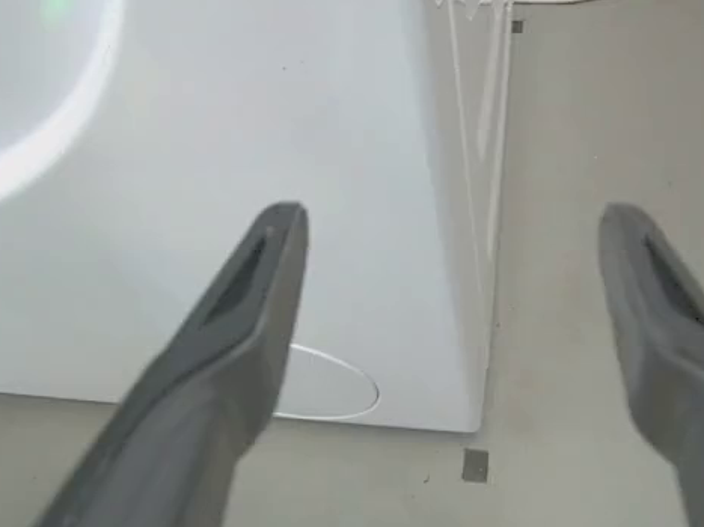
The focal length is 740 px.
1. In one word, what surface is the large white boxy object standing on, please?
Floor
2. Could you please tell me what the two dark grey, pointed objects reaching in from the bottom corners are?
Gripper fingers
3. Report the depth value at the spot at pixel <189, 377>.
approximately 8.3 cm
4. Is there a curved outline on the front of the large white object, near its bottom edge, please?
Yes, there is a curved outline near its bottom edge.
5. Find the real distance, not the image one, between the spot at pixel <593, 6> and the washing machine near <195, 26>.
approximately 59.9 cm
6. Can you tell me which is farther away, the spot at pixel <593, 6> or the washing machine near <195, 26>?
the spot at pixel <593, 6>
